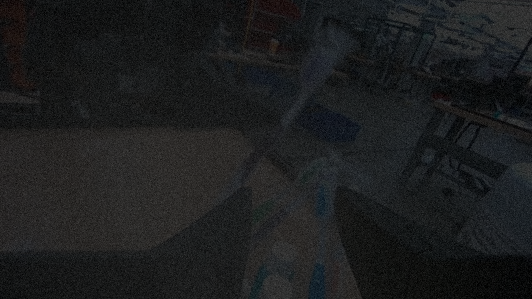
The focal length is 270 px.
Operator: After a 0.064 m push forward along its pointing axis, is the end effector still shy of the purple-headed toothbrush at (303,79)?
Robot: Yes.
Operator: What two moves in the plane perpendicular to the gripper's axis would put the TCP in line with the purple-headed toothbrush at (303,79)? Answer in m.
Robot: Right by 0.015 m / up by 0.036 m.
